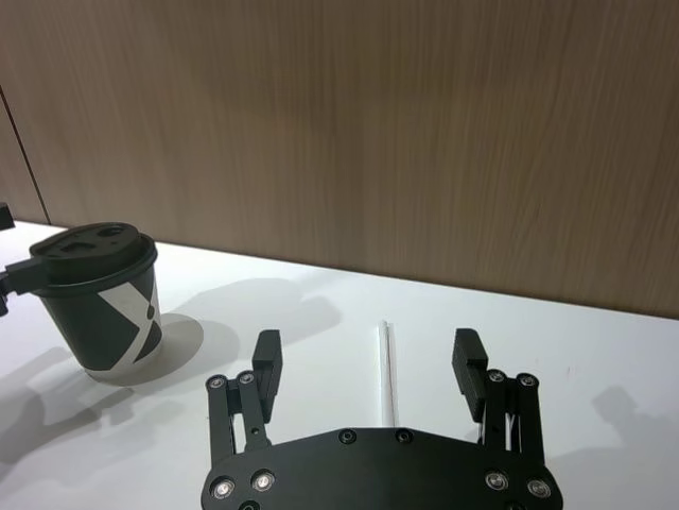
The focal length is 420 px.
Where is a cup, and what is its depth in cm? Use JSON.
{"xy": [100, 296], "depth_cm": 28.5}
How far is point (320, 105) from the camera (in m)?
0.400
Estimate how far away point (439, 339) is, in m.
0.368
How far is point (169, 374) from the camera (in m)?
0.335
